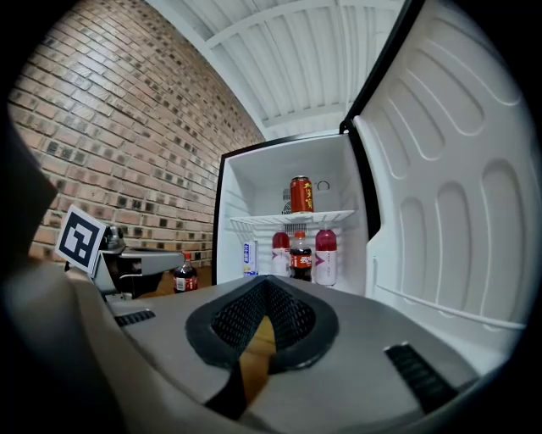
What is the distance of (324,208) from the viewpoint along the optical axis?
0.449 meters

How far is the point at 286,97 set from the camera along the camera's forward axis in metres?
1.375

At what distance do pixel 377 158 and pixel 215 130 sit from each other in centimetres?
106.4

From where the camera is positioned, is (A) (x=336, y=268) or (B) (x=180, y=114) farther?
(B) (x=180, y=114)

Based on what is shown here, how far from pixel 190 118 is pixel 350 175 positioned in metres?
0.956

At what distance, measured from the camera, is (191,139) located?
2.180 feet

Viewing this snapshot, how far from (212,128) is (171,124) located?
0.339 m

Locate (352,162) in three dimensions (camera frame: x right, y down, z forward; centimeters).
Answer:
(19.5, -12.6, 26.3)

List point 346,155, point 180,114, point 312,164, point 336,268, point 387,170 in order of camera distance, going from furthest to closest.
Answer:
point 180,114
point 312,164
point 336,268
point 346,155
point 387,170

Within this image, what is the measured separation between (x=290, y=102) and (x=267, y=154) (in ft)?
5.864

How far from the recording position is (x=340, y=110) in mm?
1391

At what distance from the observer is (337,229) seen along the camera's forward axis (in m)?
0.396

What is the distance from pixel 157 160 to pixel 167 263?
0.647m

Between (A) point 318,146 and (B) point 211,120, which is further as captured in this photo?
(B) point 211,120

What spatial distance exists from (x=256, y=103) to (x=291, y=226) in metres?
1.874

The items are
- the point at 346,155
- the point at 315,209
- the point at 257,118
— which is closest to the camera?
the point at 346,155

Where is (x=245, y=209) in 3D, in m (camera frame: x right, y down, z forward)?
(-0.098, -0.020, 0.477)

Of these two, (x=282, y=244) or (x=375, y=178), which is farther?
(x=282, y=244)

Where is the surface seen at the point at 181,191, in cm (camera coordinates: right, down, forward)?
(-50.5, -13.0, 63.0)

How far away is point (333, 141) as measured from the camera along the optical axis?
301mm

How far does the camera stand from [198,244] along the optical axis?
724 mm

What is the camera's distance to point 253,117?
4.540 feet

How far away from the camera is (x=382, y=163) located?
0.166 metres
